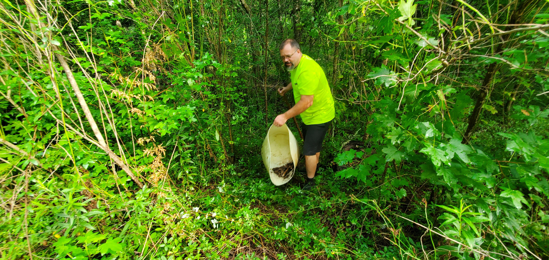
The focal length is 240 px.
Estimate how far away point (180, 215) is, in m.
2.153
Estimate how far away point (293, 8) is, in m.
3.506
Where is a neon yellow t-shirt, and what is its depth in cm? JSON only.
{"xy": [313, 86], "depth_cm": 244.0}
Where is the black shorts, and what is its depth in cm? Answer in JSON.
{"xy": [314, 137], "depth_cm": 272.7}
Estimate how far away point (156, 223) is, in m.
2.047
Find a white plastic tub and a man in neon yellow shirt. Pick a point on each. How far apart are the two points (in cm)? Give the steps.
White plastic tub: at (280, 152), depth ≈ 336.0 cm
Man in neon yellow shirt: at (307, 102), depth ≈ 247.3 cm
Difference across the image ≈ 66.0 cm
Depth difference = 336.0 - 247.3 = 88.7 cm
Distance = √(difference across the image² + depth difference²) = √(66.0² + 88.7²) = 110.6 cm
